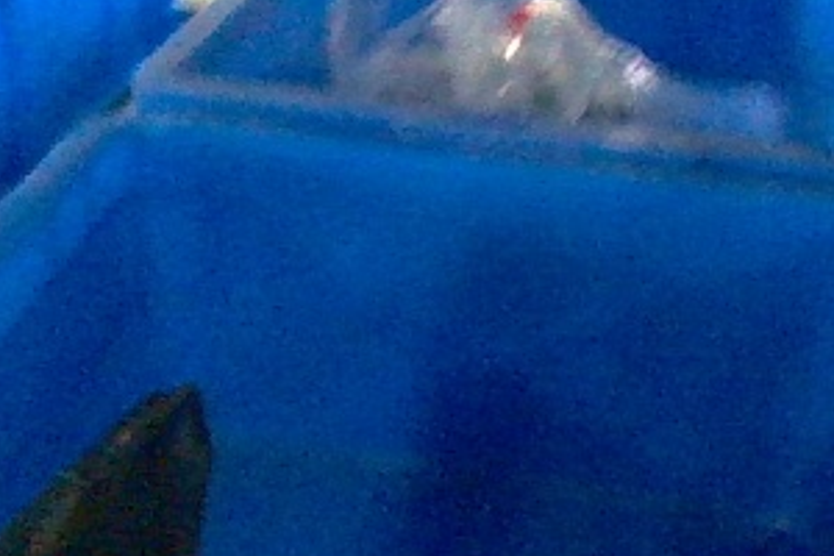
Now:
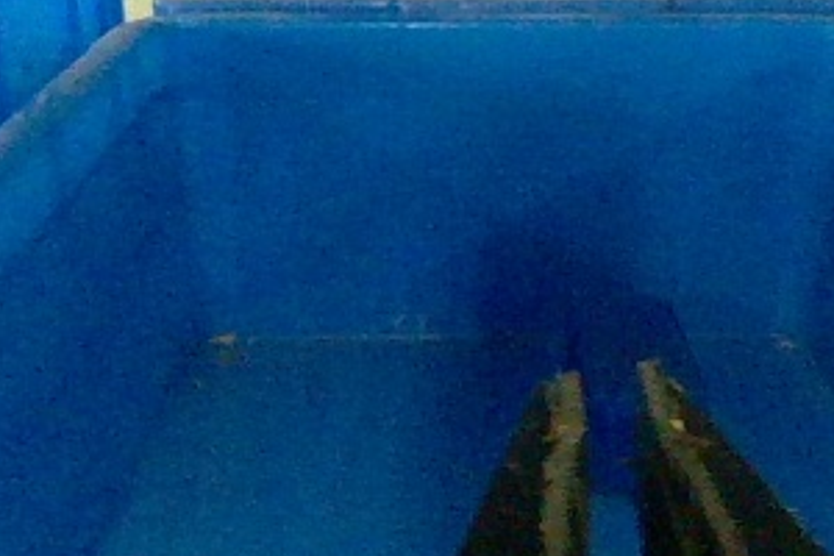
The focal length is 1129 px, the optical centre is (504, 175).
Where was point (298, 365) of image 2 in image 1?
[255, 485]
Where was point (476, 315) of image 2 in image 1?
[451, 452]
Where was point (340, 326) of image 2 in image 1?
[307, 442]
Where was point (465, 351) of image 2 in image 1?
[433, 492]
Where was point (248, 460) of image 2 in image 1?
out of view
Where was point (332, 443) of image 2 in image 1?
out of view
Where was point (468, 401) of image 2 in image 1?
out of view
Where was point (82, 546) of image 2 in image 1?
out of view
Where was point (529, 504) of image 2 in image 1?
on the gripper
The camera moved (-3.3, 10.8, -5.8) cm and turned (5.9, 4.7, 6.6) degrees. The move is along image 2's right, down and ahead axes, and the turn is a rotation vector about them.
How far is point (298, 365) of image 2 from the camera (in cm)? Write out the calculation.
In image 1: (255, 485)
Lens distortion: small
Without the rotation = (255, 485) rotated by (-5.9, -4.7, -6.6) degrees = (192, 656)
Shift in y = 656 - 365 = 291 px
Pixels from centre = 656 - 175 = 481 px
Depth = (focal length · move down - pixels from centre · move ahead) / shift = (1129 · 10.8 - 481 · (-5.8)) / 291 = (12193.2 - (-2789.8)) / 291 = 14983 / 291 = 51.5 cm
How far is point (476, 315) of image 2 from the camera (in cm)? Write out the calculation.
In image 1: (451, 452)
Lens distortion: small
Without the rotation = (451, 452) rotated by (-5.9, -4.7, -6.6) degrees = (395, 591)
Shift in y = 591 - 315 = 276 px
Pixels from centre = 591 - 175 = 416 px
Depth = (focal length · move down - pixels from centre · move ahead) / shift = (1129 · 10.8 - 416 · (-5.8)) / 276 = (12193.2 - (-2412.8)) / 276 = 14606 / 276 = 52.9 cm
